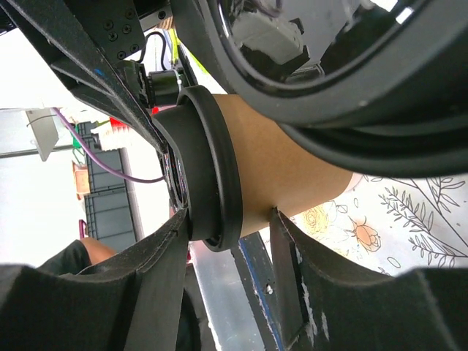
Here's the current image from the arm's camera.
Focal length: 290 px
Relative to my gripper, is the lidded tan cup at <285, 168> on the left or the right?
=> right
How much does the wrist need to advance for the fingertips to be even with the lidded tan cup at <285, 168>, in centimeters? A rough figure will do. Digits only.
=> 1
